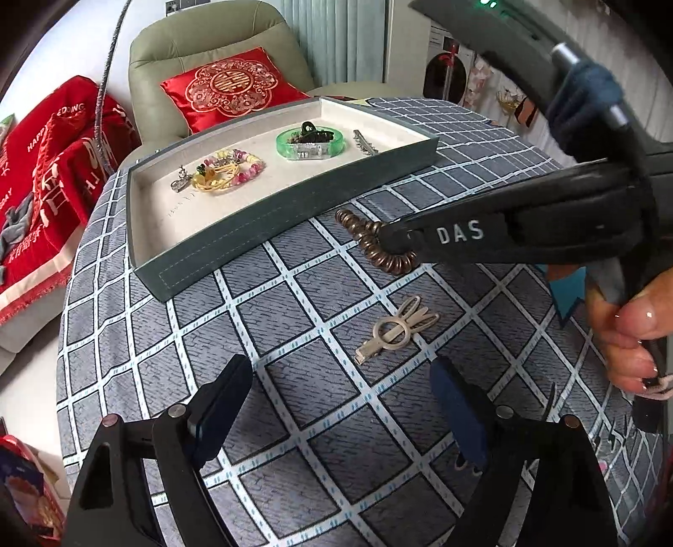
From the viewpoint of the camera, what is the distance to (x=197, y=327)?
0.449ft

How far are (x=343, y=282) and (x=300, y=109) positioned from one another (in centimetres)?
30.7

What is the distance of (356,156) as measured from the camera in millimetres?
250

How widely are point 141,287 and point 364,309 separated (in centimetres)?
16.4

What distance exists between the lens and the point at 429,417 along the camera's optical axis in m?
0.110

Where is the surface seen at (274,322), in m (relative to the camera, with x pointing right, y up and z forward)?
(-0.036, -0.019, 0.140)

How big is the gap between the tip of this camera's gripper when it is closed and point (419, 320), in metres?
0.049

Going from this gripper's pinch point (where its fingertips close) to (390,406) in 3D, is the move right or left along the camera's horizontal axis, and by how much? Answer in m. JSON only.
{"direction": "right", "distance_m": 0.024}

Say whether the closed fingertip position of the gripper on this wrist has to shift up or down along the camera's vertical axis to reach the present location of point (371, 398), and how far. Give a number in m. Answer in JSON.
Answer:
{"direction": "down", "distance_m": 0.019}

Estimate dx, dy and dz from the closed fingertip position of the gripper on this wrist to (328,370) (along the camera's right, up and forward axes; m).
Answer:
(-0.005, -0.007, -0.006)

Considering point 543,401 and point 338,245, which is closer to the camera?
point 543,401

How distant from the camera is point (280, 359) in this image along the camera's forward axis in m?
0.127

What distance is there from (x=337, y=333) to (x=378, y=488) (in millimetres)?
83

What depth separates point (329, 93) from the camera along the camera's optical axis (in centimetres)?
75.8

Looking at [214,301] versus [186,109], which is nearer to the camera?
[214,301]

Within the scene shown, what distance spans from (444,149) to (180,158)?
13.36 inches

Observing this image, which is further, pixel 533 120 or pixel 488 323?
pixel 533 120

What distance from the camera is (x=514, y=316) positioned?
0.143 metres

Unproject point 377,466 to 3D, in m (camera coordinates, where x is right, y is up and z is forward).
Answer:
(0.017, -0.081, 0.096)

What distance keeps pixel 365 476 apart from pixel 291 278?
0.118 meters

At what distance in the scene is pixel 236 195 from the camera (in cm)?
20.7

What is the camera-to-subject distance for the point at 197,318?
0.460 feet

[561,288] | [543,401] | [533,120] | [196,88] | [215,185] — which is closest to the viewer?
[543,401]

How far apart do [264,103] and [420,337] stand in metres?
0.846

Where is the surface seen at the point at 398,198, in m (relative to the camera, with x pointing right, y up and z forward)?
(0.050, 0.076, 0.209)

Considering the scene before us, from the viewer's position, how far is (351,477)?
94mm

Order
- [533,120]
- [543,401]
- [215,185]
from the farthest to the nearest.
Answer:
[533,120], [215,185], [543,401]
